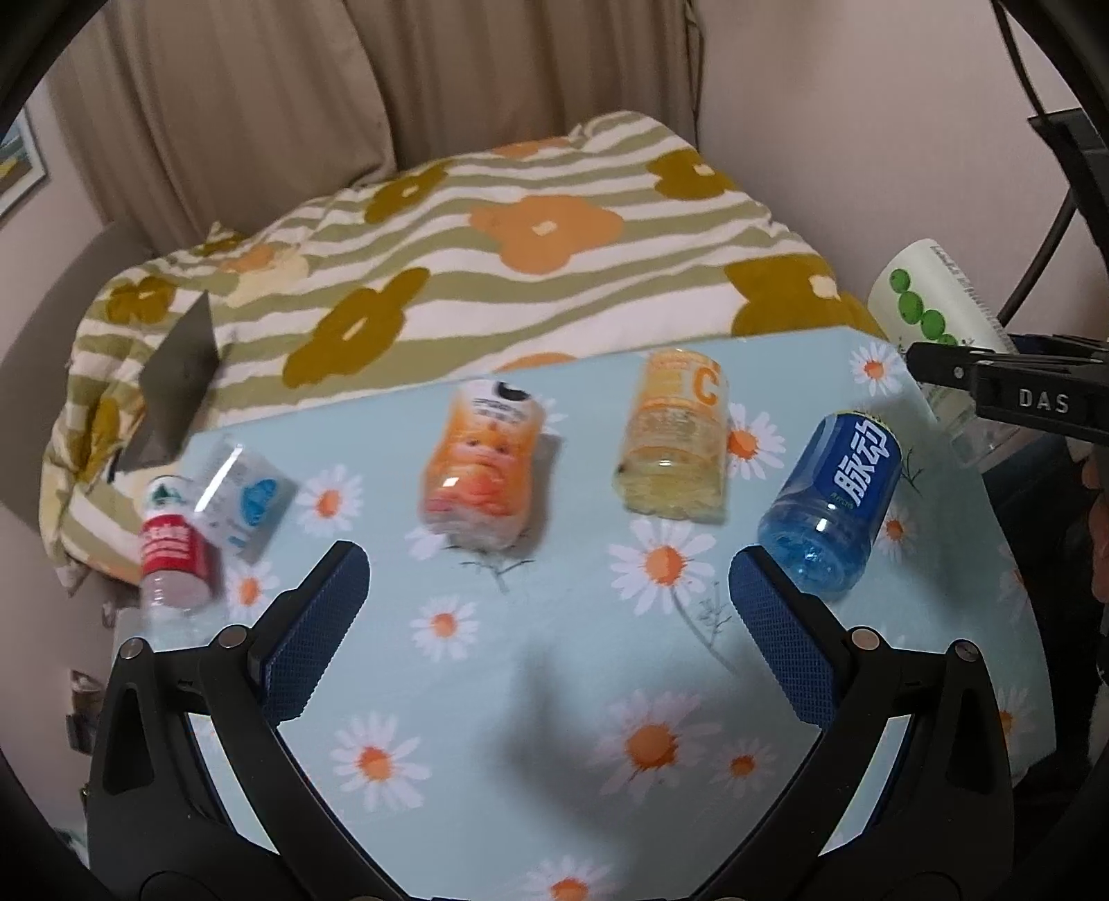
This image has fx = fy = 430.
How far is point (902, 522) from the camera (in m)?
0.206
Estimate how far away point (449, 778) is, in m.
0.164
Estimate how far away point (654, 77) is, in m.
0.989
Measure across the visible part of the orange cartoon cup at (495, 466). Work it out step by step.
Physical size: about 5.4 cm
Opposite edges: (432, 456), (531, 472)
Apparent size = sqrt((531 - 432)^2 + (472 - 456)^2) = 100 px
